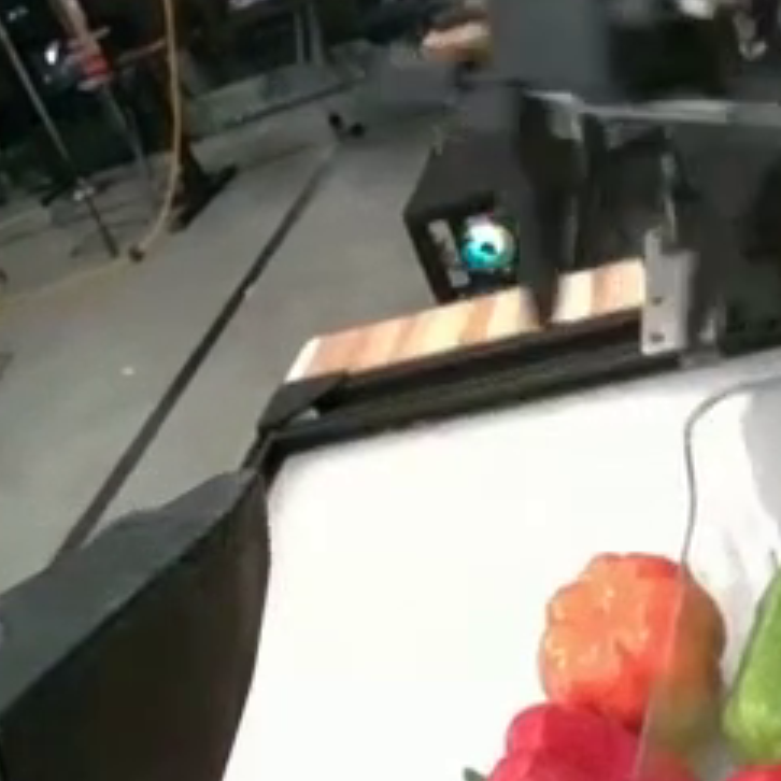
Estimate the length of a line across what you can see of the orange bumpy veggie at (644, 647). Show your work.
Actual size ≈ 7.4 cm
Endpoints: (542, 633), (718, 658)
Apparent size = √((718 - 542)² + (658 - 633)²) = 178 px
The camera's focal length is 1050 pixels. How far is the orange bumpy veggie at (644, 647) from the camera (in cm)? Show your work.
Depth = focal length · actual size / apparent size = 1050 · 7.4 / 178 = 43.7 cm
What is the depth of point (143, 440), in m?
2.834
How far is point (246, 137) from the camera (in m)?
4.904
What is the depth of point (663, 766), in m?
0.362
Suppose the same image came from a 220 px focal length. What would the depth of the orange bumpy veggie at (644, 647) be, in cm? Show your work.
Depth = focal length · actual size / apparent size = 220 · 7.4 / 178 = 9.1 cm
